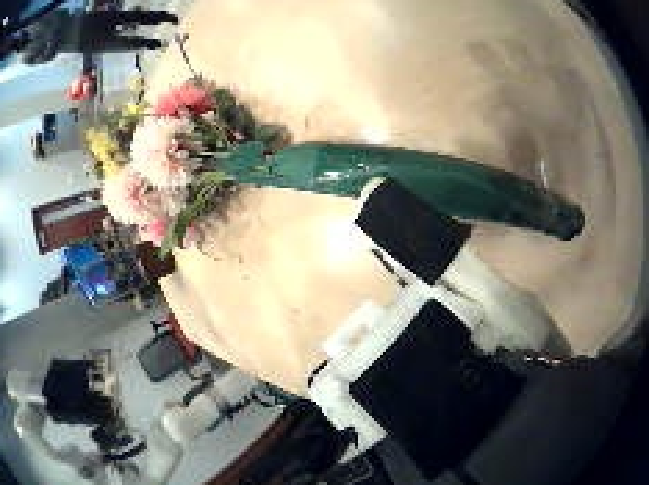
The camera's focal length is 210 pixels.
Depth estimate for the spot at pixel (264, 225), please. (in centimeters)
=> 25.6 cm
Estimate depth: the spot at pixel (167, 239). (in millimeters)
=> 198 mm
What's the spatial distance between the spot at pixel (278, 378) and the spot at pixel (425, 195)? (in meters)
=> 0.445 m
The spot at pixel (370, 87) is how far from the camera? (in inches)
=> 5.7 in
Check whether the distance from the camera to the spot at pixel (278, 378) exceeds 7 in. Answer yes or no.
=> yes
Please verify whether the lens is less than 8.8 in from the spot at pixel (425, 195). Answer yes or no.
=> yes
